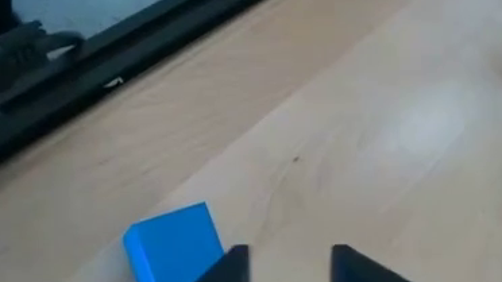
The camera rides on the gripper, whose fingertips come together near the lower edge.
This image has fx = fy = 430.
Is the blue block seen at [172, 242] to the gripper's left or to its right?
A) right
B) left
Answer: B)
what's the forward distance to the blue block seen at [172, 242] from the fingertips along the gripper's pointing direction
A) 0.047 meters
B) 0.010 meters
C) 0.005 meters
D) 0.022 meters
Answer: A)
